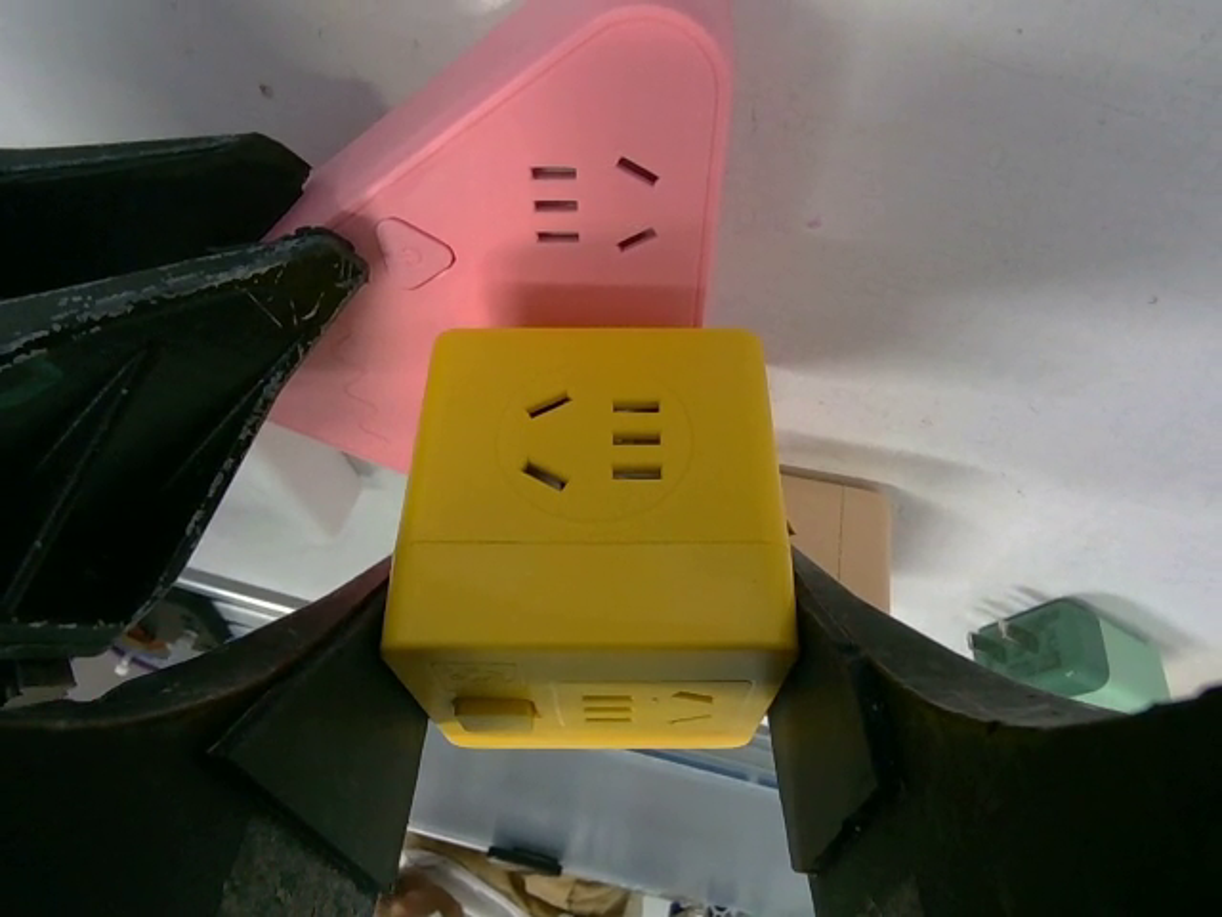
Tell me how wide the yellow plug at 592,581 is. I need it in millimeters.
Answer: Approximately 56 mm.
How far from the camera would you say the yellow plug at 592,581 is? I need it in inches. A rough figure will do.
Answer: I'd estimate 4 in.
